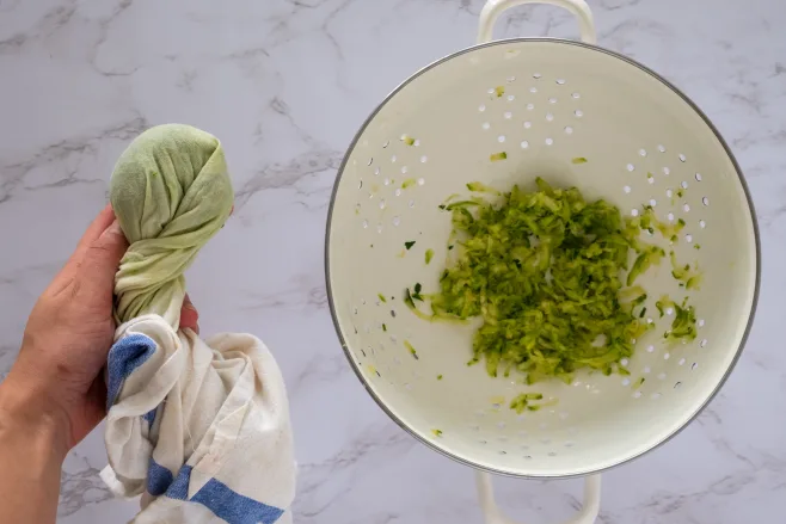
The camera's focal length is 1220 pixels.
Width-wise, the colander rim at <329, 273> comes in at 25.0 centimeters.
